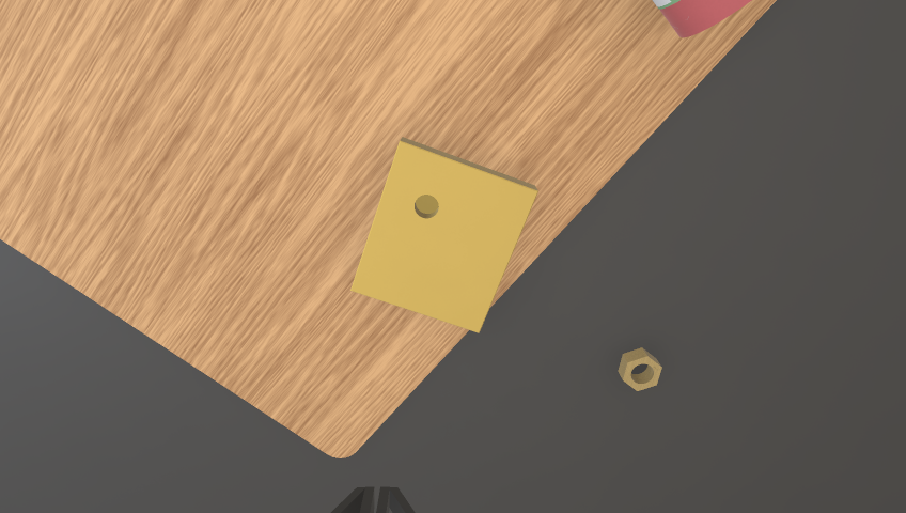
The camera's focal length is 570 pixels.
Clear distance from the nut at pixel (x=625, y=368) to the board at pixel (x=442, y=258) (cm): 8 centimeters
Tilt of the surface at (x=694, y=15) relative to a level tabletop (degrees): 63 deg
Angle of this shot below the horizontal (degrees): 71 deg
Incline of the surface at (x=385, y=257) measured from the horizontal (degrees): 0 deg
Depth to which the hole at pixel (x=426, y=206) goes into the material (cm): 1 centimeter
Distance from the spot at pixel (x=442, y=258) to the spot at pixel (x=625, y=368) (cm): 12 centimeters
